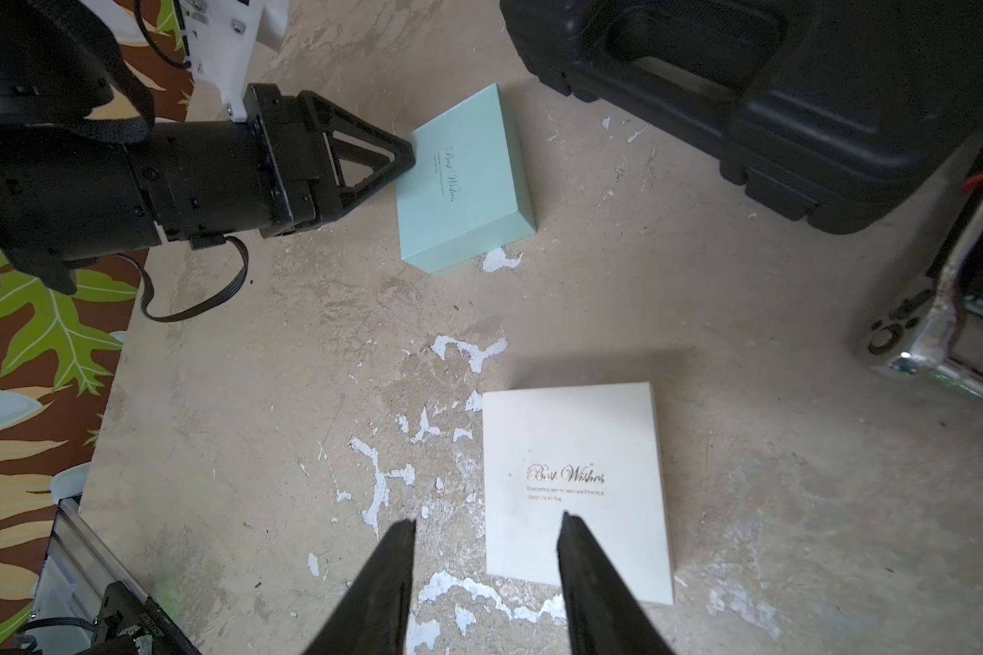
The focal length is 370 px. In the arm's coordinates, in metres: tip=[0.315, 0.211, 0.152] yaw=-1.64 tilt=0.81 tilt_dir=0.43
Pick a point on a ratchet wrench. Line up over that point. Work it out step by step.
Ratchet wrench: at (924, 337)
Going straight down, the gripper lands at: (580, 484)
Offset right in the image ≈ 0.136 m
Offset up in the image ≈ 0.060 m
Image right, in the arm's axes = (cos(yaw), sin(yaw)) = (cos(-1.64), sin(-1.64)) = (-0.069, -0.998)
Image up, in the arm's axes = (-sin(yaw), cos(yaw)) = (0.998, -0.069)
Move = offset right * image right + offset up * image up = 0.136 * (-0.069, -0.998) + 0.060 * (0.998, -0.069) = (0.050, -0.140) m
Goal = tip + move = (0.315, 0.211) + (0.050, -0.140) = (0.365, 0.071) m
Distance to move = sqrt(0.050^2 + (-0.140)^2) = 0.149 m
Already lined up (within 0.02 m)? 0.149 >= 0.02, so no
